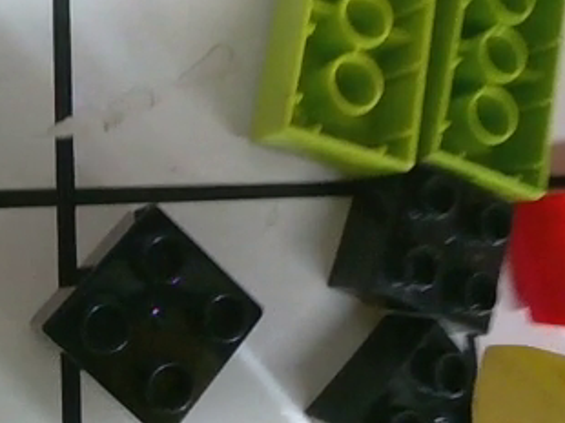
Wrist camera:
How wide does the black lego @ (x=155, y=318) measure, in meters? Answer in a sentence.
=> The real width of the black lego @ (x=155, y=318) is roughly 0.032 m.
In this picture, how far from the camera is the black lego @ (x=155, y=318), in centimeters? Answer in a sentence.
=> The black lego @ (x=155, y=318) lies at roughly 13.4 cm from the camera.
